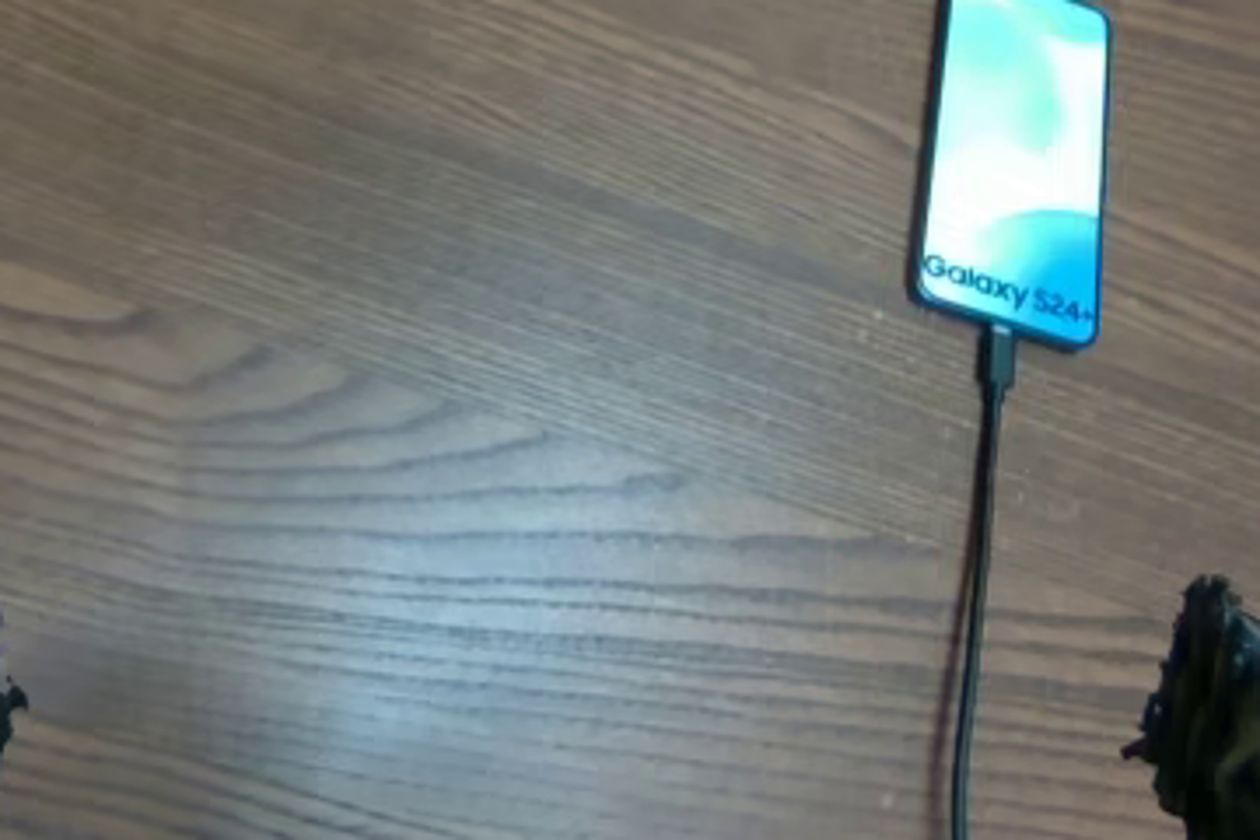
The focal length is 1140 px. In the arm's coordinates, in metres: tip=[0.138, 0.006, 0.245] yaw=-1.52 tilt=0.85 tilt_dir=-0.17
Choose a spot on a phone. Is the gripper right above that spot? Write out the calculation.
Phone: pixel (1006, 267)
Spot straight below the gripper: (316, 697)
Gap right in the picture ≈ 0.241 m
Gap up in the picture ≈ 0.154 m
Picture right, in the arm's axes = (cos(yaw), sin(yaw)) = (cos(-1.52), sin(-1.52)) = (0.051, -0.999)
Picture up, in the arm's axes = (-sin(yaw), cos(yaw)) = (0.999, 0.051)
Move = gap right × picture right + gap up × picture up = 0.241 × (0.051, -0.999) + 0.154 × (0.999, 0.051) = (0.166, -0.233) m
New position = tip + move = (0.138, 0.006) + (0.166, -0.233) = (0.304, -0.227) m
Length of the move = √(0.166² + (-0.233)²) = 0.286 m
Lined up (within 0.02 m)? 0.286 ≥ 0.02, so no
